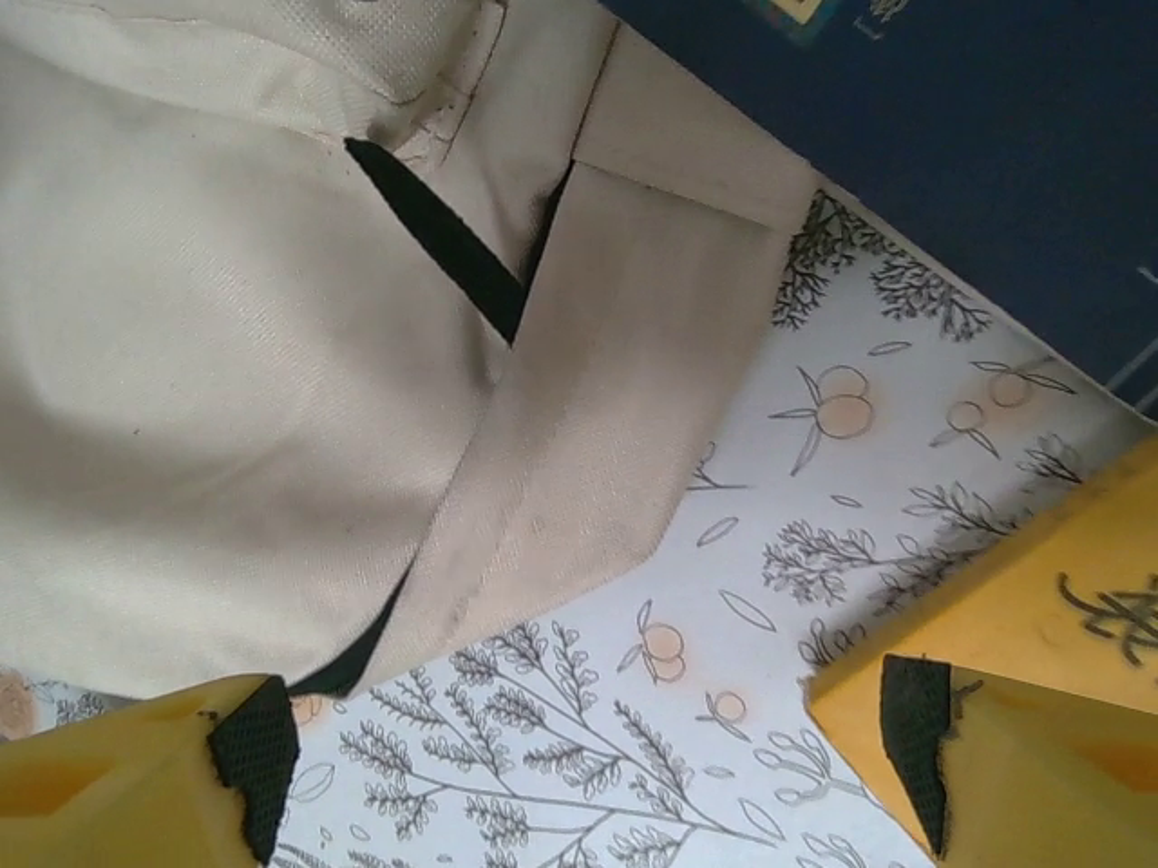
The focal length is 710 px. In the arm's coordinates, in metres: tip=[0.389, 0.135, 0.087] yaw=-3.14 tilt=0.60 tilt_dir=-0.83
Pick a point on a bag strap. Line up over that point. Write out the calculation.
Bag strap: pixel (597, 416)
Going straight down, the gripper lands at: (722, 587)
Offset right in the picture ≈ -0.019 m
Offset up in the picture ≈ 0.038 m
Picture right, in the arm's axes = (cos(yaw), sin(yaw)) = (cos(-3.14), sin(-3.14)) = (-1.000, -0.002)
Picture up, in the arm's axes = (-sin(yaw), cos(yaw)) = (0.002, -1.000)
Move = offset right × picture right + offset up × picture up = -0.019 × (-1.000, -0.002) + 0.038 × (0.002, -1.000) = (0.019, -0.038) m
Target = tip + move = (0.389, 0.135) + (0.019, -0.038) = (0.408, 0.097) m
Distance to move = √(0.019² + (-0.038)²) = 0.042 m
Lined up to begin with (within 0.02 m)? 0.042 ≥ 0.02, so no
